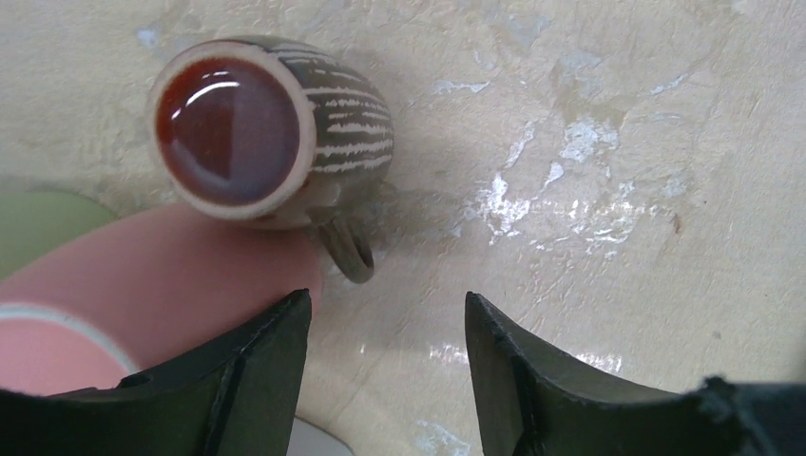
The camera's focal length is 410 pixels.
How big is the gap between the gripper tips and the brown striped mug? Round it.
3 inches
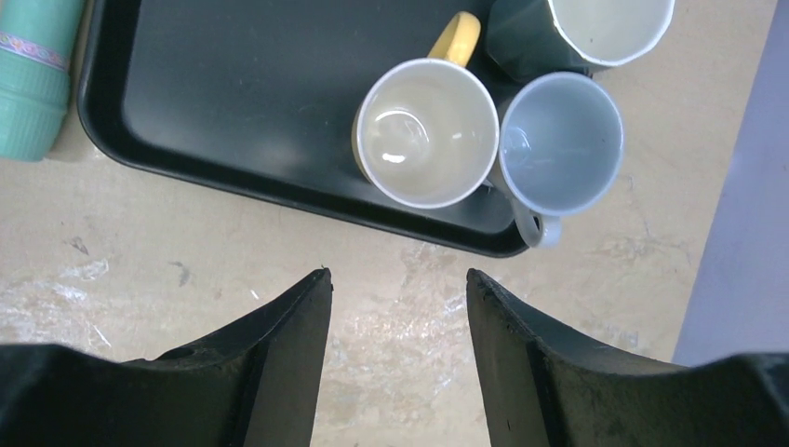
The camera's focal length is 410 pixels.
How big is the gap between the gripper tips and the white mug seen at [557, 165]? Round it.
8 inches
